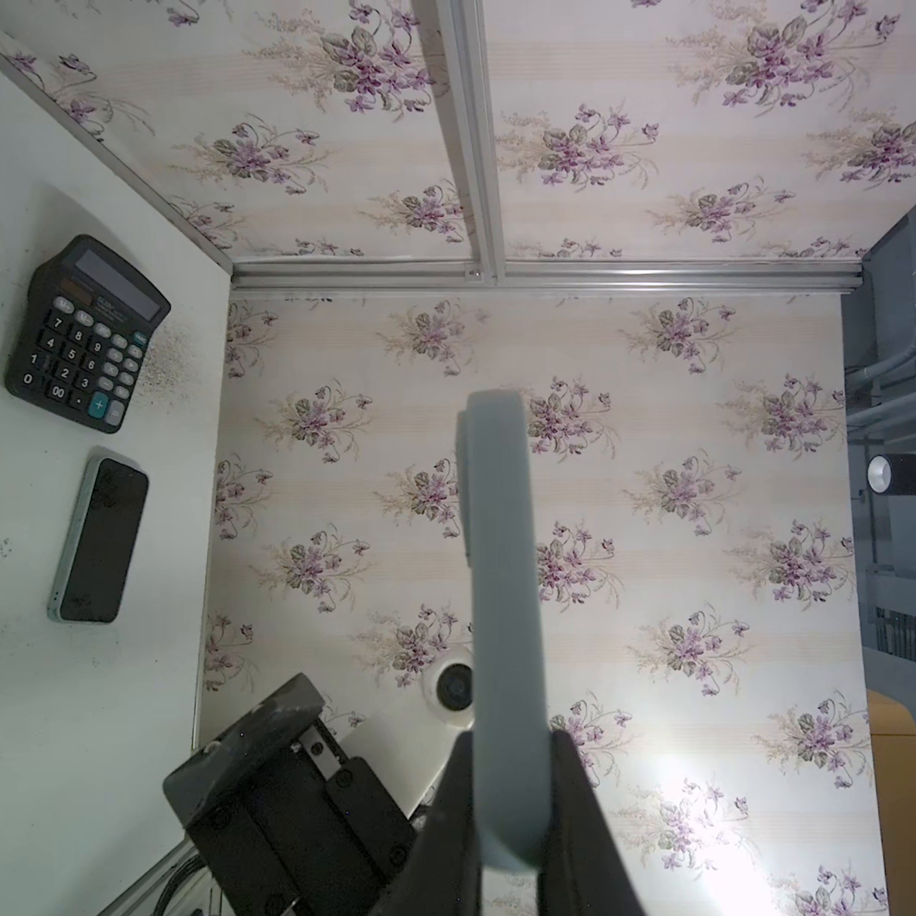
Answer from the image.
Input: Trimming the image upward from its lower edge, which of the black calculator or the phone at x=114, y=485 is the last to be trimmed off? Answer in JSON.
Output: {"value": "the black calculator"}
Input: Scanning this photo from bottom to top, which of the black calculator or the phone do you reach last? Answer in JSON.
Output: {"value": "the black calculator"}
